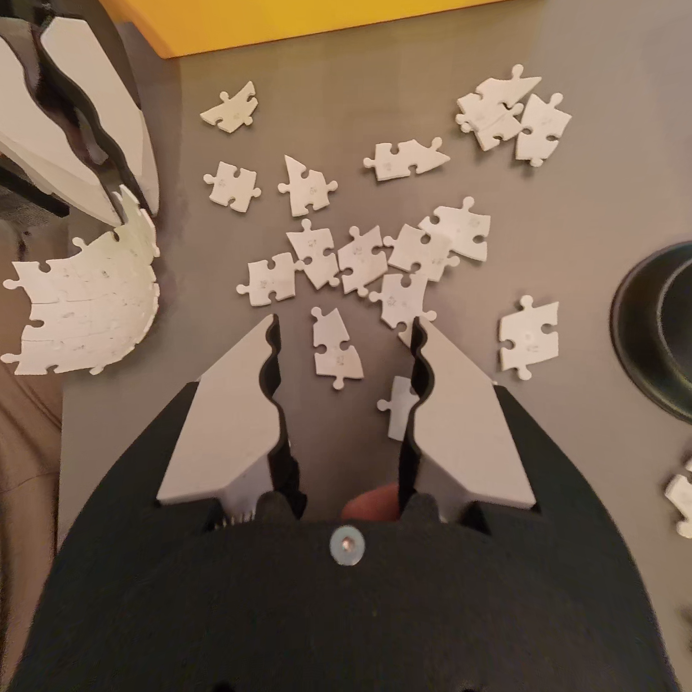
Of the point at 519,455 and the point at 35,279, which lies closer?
the point at 519,455

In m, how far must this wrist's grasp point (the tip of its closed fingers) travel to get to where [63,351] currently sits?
0.165

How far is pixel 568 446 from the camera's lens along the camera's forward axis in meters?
0.135

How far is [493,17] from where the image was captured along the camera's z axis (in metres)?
0.180

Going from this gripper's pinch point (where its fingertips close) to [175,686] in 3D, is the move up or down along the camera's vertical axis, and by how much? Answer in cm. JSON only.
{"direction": "down", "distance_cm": 5.7}

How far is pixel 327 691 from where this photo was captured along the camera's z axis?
0.036m

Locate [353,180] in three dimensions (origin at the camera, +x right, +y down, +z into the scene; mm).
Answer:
(4, -100, 176)

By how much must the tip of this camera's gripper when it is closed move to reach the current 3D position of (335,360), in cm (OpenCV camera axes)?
(-0.7, 2.3, 0.4)

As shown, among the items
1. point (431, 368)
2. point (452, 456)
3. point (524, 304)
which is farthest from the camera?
point (524, 304)

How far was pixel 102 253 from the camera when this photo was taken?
0.181 metres

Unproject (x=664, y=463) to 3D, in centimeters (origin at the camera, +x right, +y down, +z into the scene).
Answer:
(14.1, 5.2, 12.9)

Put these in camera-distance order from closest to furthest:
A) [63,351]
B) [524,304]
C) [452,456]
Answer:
[452,456] → [524,304] → [63,351]

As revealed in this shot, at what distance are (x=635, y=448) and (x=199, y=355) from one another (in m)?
0.224

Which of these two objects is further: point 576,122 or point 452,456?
point 576,122

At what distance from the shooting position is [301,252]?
17.0 cm

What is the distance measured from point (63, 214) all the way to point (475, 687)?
2.784ft

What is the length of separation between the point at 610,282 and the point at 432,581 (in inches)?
6.66

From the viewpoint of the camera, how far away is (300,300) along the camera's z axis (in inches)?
6.60

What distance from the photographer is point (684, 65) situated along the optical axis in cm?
15.7

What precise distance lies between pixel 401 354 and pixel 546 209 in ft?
0.361

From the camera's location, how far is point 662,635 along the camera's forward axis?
11.9 centimetres

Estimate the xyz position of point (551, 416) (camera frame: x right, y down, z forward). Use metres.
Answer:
(0.098, 0.034, 0.139)

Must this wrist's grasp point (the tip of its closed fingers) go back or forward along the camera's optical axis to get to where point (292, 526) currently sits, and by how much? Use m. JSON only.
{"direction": "back", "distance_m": 0.101}

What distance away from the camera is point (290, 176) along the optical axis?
0.588 feet

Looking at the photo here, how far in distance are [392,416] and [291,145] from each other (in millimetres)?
179

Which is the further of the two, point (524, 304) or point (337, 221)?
point (337, 221)

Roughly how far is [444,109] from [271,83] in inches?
4.62
